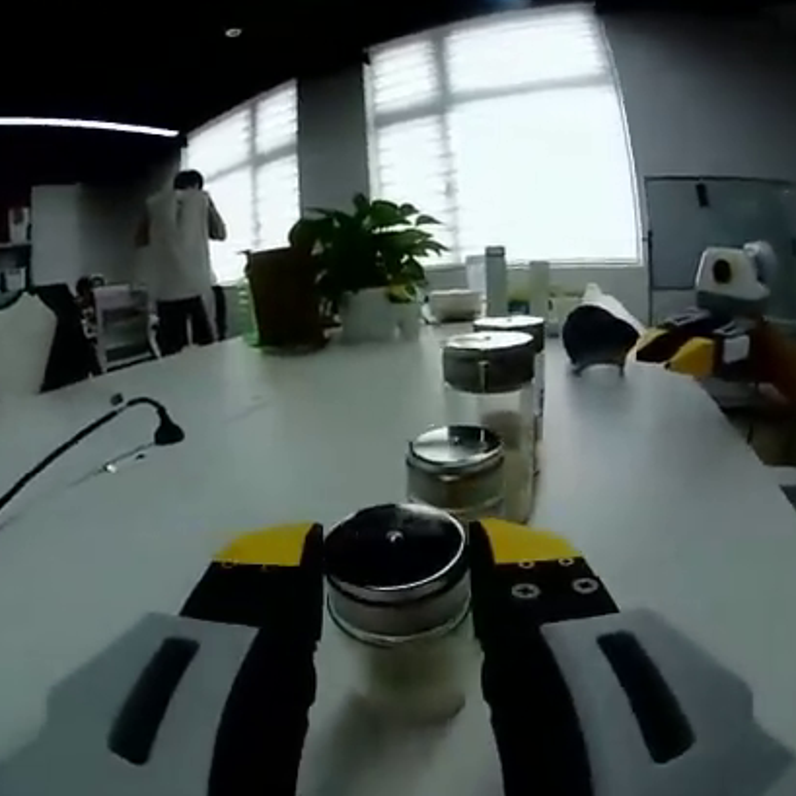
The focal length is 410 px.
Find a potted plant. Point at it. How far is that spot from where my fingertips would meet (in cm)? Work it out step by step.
Where the fingertips would meet: pixel (391, 501), depth ≈ 12.4 cm
Potted plant: pixel (359, 252), depth ≈ 97.5 cm
Ahead = object depth - fingertip depth = 97.5 - 12.4 = 85.1 cm
Right of the fingertips ≈ -9.6 cm
Down from the fingertips ≈ -27.2 cm
Distance = √(ahead² + right² + down²) = √(85.1² + (-9.6)² + (-27.2)²) = 89.9 cm
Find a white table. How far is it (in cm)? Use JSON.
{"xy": [154, 543], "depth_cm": 22.8}
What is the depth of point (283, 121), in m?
3.079
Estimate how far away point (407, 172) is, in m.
2.662
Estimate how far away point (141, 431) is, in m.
0.455
